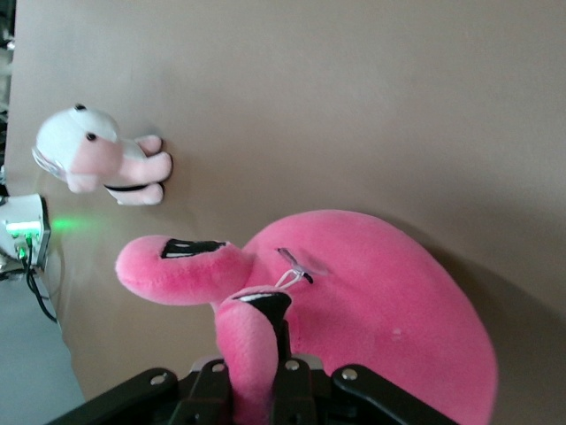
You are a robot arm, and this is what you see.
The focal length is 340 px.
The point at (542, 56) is 0 centimetres above the table.
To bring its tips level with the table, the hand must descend 18 centimetres.
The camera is 29 centimetres above the table.
